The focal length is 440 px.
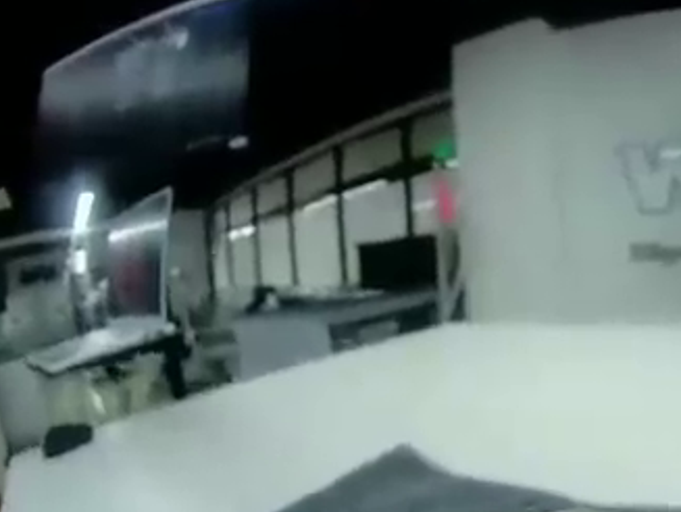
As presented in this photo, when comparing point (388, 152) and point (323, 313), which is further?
point (388, 152)

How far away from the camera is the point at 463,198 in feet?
9.50

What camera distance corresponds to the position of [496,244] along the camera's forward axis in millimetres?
2756

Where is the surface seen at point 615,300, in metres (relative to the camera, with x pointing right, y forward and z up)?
(1.661, 2.308, -0.234)

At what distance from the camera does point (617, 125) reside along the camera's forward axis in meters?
2.29

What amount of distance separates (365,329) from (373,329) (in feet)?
0.21

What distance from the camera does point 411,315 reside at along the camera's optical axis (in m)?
2.77

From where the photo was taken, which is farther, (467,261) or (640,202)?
(467,261)

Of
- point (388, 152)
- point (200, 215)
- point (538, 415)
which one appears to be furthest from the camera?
point (200, 215)

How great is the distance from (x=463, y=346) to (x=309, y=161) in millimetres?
4465

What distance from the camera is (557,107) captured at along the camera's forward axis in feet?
8.29

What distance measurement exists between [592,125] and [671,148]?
0.54m

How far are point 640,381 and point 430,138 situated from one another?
366.1 cm

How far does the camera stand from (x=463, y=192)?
9.508 ft

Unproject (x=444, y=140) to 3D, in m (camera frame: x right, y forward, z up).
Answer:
(0.857, 3.766, 1.040)

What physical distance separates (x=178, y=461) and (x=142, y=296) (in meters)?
0.43

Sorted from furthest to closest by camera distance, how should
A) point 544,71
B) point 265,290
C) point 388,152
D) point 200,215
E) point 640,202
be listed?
1. point 200,215
2. point 388,152
3. point 265,290
4. point 544,71
5. point 640,202

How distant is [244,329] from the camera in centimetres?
286.5

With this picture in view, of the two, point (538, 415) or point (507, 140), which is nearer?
point (538, 415)

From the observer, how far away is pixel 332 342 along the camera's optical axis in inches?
93.86

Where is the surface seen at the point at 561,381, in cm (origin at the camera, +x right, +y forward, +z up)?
(30.0, 53.3, -17.2)

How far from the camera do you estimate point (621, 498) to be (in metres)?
0.23

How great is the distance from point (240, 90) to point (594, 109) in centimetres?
247.9
